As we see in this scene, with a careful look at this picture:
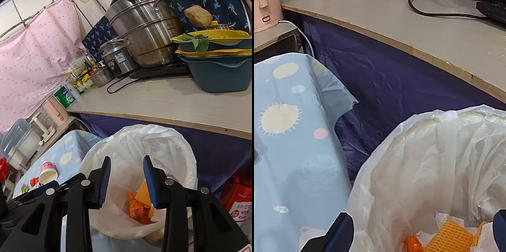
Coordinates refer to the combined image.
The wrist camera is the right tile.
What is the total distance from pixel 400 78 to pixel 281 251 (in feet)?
1.522

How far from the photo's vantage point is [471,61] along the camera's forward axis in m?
0.327

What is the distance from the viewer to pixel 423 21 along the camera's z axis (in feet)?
1.481

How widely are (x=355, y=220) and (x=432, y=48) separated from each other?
29.2 centimetres

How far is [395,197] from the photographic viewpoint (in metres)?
0.259

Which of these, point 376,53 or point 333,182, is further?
point 376,53

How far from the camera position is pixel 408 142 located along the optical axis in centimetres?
24.5

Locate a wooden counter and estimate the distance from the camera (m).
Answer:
(498,55), 0.339 m

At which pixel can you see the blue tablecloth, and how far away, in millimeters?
[276, 193], 241 millimeters

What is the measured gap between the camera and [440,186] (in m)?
0.326

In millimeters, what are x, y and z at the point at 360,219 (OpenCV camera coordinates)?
(-17, 74, 177)

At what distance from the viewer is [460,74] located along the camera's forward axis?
1.043 feet

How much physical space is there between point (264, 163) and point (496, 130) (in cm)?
28.7

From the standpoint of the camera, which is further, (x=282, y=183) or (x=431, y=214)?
(x=431, y=214)

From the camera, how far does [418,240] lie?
1.188 feet

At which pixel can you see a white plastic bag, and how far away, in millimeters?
(498,147), 262 millimeters

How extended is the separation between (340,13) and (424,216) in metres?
0.494

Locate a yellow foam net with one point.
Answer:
(452, 247)

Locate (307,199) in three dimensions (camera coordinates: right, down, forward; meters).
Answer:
(-0.080, 0.076, 0.236)

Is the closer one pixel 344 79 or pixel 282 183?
pixel 282 183

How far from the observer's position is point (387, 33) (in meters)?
0.415
